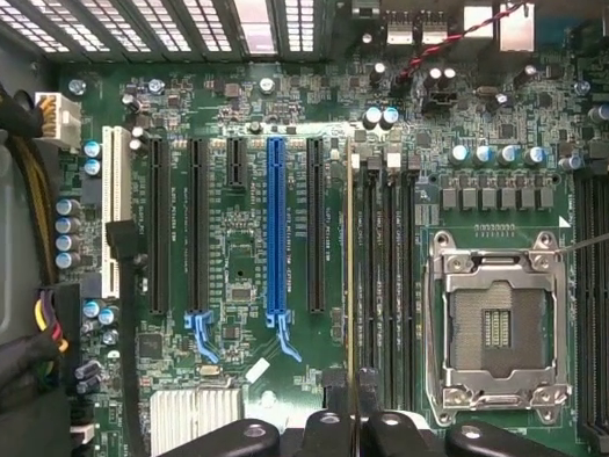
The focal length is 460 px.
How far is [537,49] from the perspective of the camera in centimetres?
24.1

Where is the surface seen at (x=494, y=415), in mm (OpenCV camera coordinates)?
(101, 99, 237)

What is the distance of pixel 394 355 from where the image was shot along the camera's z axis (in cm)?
23.6

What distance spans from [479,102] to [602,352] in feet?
0.483

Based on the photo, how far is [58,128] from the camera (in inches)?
8.68

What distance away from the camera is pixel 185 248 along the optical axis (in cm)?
24.2

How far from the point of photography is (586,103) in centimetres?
24.1

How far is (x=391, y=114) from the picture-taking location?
234 millimetres

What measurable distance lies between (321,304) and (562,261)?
13.0 cm

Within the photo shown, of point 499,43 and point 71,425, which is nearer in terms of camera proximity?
point 499,43

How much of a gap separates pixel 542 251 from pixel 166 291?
0.650 ft

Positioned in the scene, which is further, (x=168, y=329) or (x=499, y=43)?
(x=168, y=329)

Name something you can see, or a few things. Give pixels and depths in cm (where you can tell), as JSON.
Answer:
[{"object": "empty CPU socket", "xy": [498, 317], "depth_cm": 23.6}, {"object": "motherboard", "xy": [243, 249], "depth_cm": 24.1}, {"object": "ram", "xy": [350, 277]}]

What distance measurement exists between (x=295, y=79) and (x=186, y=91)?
0.058 m

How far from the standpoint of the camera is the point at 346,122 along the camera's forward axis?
24.2 centimetres

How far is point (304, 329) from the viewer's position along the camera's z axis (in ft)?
0.786

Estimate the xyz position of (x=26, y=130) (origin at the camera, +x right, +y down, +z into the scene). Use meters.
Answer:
(-0.117, -0.041, 0.194)
